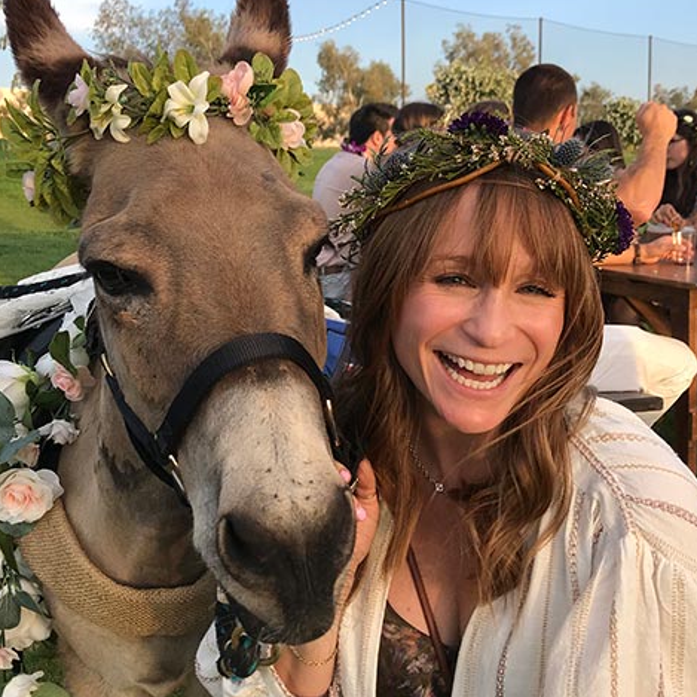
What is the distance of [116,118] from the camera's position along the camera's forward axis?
1913 mm

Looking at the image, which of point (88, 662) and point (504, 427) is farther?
point (88, 662)

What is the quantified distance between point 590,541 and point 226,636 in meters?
0.80

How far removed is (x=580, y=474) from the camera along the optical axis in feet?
5.56

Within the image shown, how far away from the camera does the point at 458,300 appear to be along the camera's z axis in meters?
1.72

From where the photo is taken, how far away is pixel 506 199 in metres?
1.68

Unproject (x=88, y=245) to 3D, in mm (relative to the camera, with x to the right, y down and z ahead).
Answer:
(-519, -205, 1595)

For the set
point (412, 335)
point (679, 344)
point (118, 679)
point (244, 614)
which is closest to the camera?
point (244, 614)

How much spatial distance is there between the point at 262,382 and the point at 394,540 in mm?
637

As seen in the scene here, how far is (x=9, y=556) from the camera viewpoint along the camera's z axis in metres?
2.34

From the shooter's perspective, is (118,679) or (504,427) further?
(118,679)

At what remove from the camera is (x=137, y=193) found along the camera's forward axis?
1693mm

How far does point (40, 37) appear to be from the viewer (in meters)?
2.23

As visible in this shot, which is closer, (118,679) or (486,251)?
(486,251)

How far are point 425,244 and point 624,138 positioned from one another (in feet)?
82.3

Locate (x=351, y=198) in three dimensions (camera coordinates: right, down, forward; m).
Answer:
(0.01, -0.36, 1.94)

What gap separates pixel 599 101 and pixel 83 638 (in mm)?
35968

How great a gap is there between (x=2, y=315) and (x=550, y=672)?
7.73 feet

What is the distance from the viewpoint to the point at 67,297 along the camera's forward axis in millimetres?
3110

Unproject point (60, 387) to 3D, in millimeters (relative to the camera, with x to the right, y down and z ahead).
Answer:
(-836, 112, 2321)

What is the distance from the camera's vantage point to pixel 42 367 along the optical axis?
2540mm

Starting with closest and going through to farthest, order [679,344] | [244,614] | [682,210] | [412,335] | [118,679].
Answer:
[244,614]
[412,335]
[118,679]
[679,344]
[682,210]

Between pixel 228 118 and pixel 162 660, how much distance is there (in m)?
1.56
